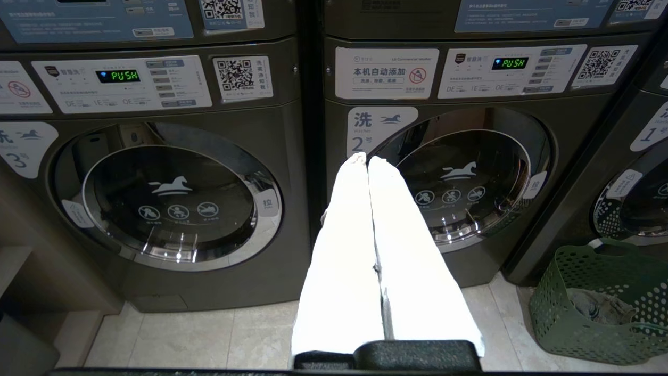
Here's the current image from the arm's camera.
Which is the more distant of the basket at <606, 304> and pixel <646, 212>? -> the basket at <606, 304>
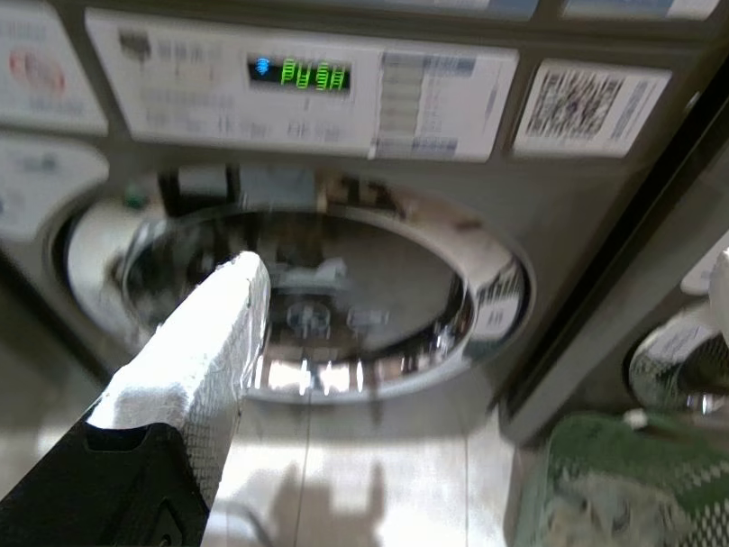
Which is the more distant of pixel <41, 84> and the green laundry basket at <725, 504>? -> the green laundry basket at <725, 504>
